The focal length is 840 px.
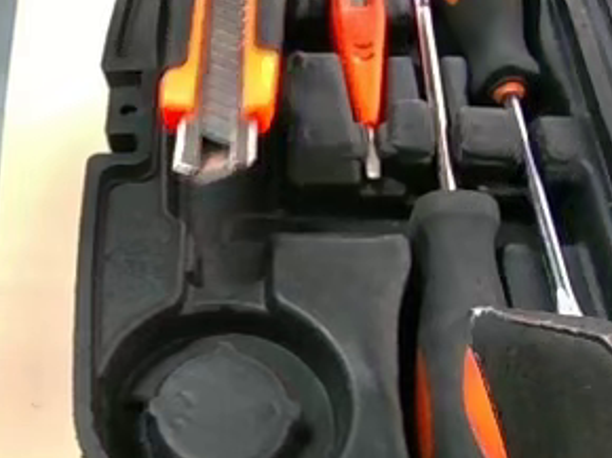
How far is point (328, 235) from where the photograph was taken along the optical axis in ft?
0.718

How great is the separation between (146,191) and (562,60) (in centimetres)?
13.0

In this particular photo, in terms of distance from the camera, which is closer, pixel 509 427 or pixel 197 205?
pixel 509 427

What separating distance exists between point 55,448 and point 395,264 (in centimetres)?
9.6

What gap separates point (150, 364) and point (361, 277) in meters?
0.056

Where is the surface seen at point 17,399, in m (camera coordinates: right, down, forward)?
(-0.075, 0.044, 0.206)

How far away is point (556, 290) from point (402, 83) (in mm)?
80

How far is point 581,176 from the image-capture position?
0.789 feet

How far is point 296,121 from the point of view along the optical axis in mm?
243

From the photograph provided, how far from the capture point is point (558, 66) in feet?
0.868

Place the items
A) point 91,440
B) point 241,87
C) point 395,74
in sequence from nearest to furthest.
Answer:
1. point 91,440
2. point 241,87
3. point 395,74

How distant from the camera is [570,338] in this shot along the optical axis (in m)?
0.084

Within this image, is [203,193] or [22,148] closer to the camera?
[203,193]

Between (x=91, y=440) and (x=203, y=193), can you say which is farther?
(x=203, y=193)

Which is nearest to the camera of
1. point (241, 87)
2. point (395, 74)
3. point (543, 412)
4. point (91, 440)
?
point (543, 412)

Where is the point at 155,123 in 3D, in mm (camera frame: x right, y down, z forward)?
(-43, -30, 235)

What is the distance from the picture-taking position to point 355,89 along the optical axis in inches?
10.02

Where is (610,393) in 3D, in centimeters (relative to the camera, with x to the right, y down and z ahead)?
(2.6, 1.5, 7.7)

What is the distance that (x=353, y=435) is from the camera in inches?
7.19

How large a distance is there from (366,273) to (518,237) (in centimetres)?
4.8

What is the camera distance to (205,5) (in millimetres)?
239

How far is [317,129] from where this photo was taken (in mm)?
241

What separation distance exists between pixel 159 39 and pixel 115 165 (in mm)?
65
